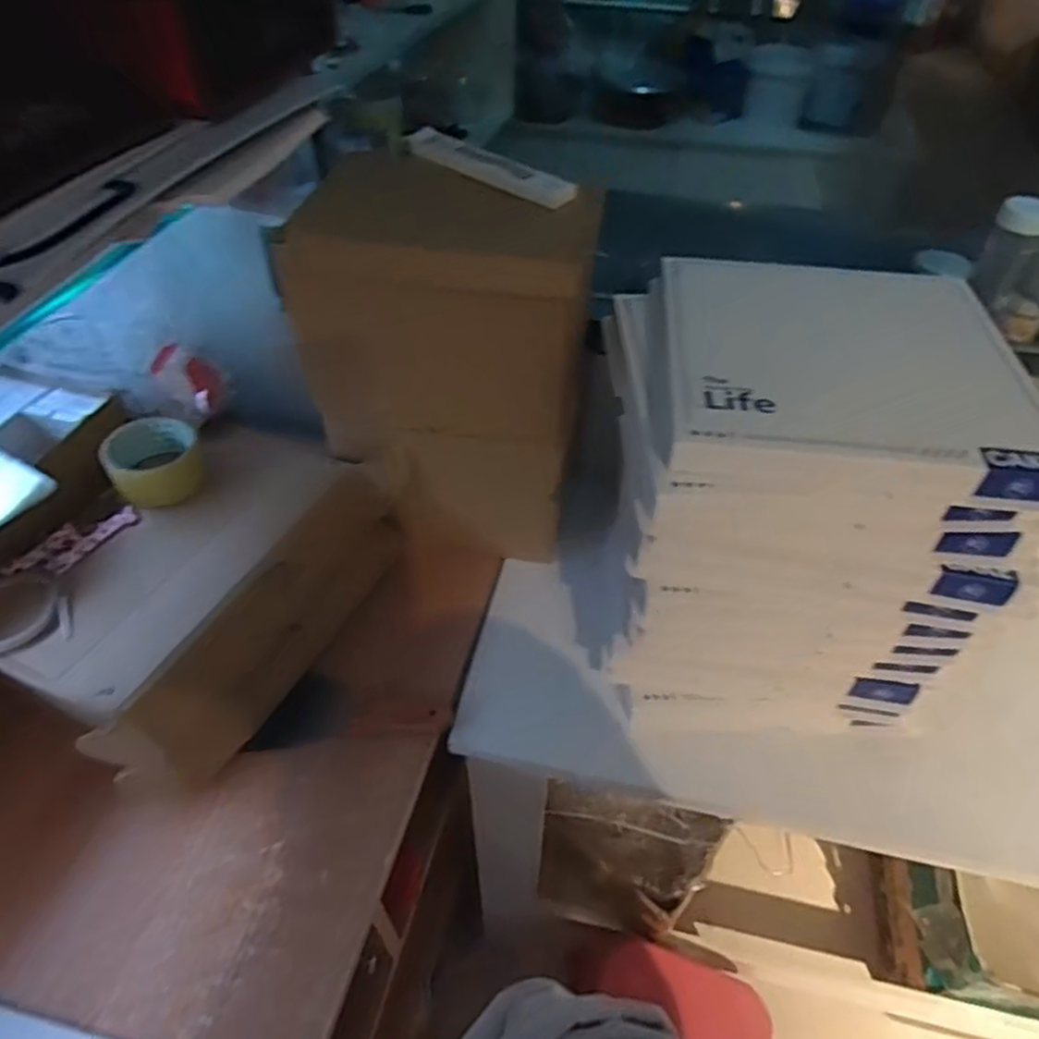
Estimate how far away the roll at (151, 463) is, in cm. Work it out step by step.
Edge pixels: (99, 461), (203, 461)
Physical size ≈ 10.3 cm
Apparent size = 203 − 99 = 104 px
Focal length ≈ 710 px
Depth = focal length × physical size ÷ apparent size = 710 × 10.3 ÷ 104 = 70.3 cm
